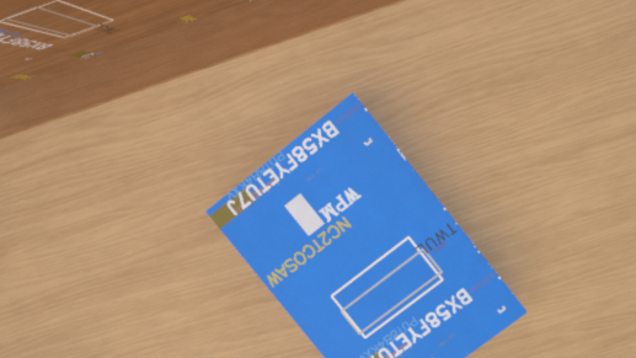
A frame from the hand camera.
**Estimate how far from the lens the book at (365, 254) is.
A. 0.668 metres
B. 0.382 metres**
B

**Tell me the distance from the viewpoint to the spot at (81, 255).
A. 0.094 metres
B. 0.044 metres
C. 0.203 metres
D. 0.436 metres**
D

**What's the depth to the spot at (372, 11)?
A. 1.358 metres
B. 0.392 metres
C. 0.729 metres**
B

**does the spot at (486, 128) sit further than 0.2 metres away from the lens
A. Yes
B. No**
A

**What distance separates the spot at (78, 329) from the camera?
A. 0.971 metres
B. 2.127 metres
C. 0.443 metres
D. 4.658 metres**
C

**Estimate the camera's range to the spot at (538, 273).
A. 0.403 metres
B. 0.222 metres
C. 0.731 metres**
A

